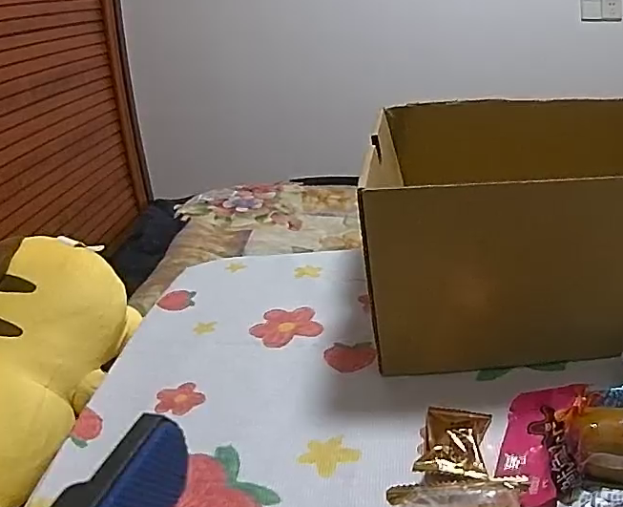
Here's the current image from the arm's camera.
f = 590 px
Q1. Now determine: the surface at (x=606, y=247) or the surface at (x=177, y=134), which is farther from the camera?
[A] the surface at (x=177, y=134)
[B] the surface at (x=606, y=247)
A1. [A] the surface at (x=177, y=134)

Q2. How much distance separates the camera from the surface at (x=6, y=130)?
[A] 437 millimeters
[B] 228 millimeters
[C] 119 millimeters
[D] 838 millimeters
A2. [D] 838 millimeters

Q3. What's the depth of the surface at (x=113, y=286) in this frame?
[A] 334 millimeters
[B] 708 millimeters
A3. [B] 708 millimeters

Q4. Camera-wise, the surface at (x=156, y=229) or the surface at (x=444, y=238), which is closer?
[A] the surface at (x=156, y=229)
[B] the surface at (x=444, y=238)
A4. [B] the surface at (x=444, y=238)

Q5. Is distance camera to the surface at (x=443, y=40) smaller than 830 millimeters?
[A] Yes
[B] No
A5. [B] No

